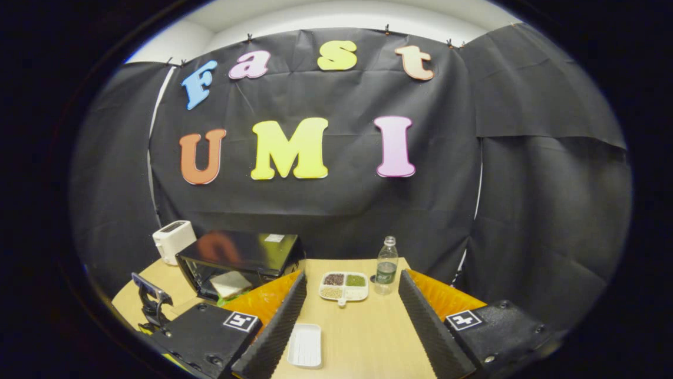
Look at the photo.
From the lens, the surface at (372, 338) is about 0.320 m away.
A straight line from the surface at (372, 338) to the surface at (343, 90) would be 0.993 m long.
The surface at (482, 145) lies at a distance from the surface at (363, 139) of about 0.558 m.
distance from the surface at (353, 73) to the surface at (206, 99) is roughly 0.786 m
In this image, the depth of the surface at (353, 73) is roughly 0.712 m.
